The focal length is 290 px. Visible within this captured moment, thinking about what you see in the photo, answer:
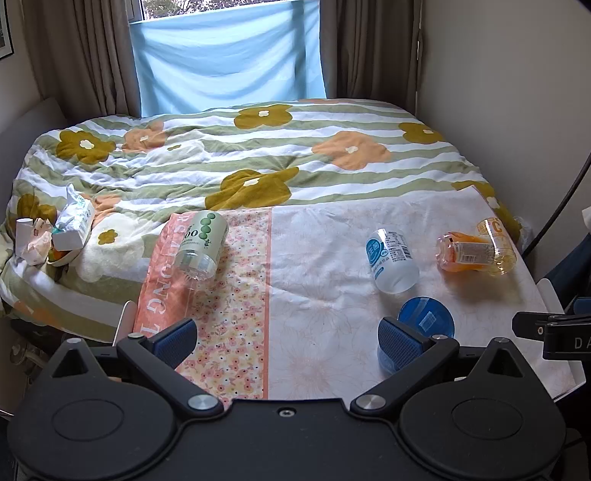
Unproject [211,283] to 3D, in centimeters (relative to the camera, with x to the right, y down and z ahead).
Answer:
(-12.0, 6.1, 39.2)

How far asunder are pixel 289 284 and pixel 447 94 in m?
1.32

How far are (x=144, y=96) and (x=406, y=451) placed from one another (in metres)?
1.91

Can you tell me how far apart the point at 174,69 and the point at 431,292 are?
1.71 metres

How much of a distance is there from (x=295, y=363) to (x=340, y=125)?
1051 millimetres

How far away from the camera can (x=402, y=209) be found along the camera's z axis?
0.49m

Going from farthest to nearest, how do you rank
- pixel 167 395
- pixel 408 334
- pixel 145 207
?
pixel 145 207
pixel 408 334
pixel 167 395

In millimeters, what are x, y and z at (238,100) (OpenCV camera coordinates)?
(-334, -841, 1537)

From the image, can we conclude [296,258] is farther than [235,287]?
Yes

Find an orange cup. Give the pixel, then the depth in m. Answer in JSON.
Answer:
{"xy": [464, 254], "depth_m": 0.353}

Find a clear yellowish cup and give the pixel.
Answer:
[499,246]

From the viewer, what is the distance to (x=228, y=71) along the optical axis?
1.41m

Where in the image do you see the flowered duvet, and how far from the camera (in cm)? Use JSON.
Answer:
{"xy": [255, 151], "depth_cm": 100.9}

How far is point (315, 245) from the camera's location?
43.6cm

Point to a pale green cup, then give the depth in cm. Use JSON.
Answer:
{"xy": [201, 246], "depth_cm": 36.4}

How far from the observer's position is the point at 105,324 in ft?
2.02

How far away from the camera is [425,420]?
50 mm

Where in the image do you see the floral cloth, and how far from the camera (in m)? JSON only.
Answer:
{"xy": [331, 296], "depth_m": 0.373}

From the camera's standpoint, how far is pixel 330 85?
4.860 ft

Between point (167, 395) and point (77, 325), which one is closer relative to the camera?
point (167, 395)

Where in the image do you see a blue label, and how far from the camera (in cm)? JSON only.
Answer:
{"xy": [392, 262], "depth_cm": 33.8}

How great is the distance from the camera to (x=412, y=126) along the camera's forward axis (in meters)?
1.14

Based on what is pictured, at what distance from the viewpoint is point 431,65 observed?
116.4 cm
